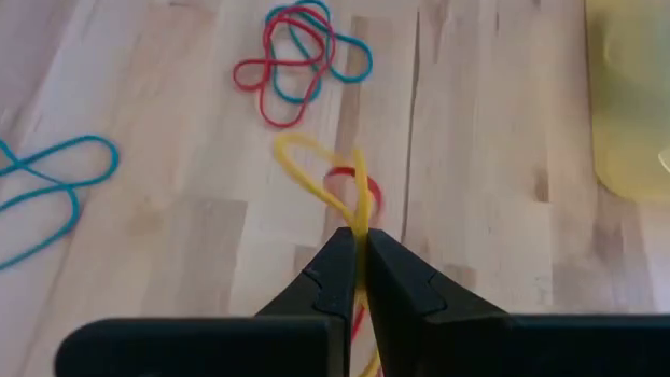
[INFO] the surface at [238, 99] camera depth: 8 inches
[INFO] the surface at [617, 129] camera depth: 8 inches
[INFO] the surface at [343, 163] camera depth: 8 inches
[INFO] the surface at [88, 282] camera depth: 7 inches
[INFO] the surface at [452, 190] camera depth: 8 inches
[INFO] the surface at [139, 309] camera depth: 7 inches
